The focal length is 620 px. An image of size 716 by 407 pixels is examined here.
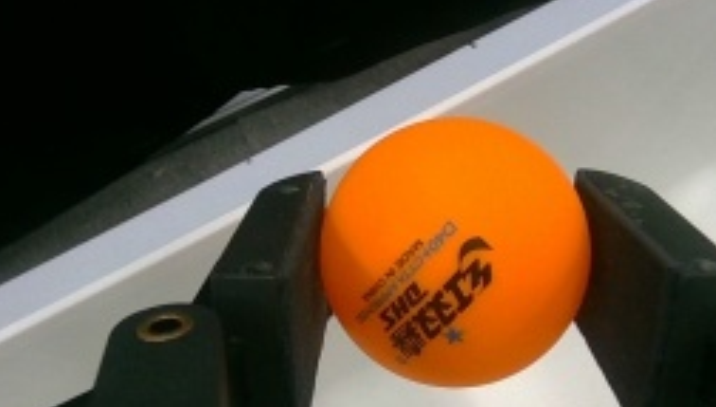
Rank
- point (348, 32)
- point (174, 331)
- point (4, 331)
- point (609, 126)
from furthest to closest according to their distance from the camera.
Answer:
1. point (348, 32)
2. point (609, 126)
3. point (4, 331)
4. point (174, 331)

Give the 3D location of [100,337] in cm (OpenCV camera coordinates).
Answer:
(-6.1, 3.2, 15.1)

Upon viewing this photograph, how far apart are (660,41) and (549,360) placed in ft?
0.351

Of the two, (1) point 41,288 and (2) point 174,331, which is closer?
(2) point 174,331

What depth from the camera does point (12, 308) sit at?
283 millimetres

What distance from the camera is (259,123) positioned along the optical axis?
1518 mm

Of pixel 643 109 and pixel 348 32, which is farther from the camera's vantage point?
pixel 348 32

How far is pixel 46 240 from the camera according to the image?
1401 mm

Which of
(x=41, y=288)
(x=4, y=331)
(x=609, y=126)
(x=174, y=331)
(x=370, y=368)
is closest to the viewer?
(x=174, y=331)

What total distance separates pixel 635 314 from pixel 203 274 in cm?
10.3

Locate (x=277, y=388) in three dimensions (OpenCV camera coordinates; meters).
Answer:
(-0.010, 0.024, 0.078)

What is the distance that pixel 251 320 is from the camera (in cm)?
7.7

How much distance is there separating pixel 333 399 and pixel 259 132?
132.5 cm

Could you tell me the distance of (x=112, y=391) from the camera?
63 millimetres

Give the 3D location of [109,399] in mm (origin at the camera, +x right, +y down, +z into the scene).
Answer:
(-24, 19, 62)

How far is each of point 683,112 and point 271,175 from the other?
178 millimetres

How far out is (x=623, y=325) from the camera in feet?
0.269

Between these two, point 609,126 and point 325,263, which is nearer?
point 325,263

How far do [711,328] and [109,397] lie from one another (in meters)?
0.069

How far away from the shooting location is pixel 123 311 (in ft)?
0.488

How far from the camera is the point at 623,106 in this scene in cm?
18.0

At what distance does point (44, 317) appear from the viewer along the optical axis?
141 millimetres
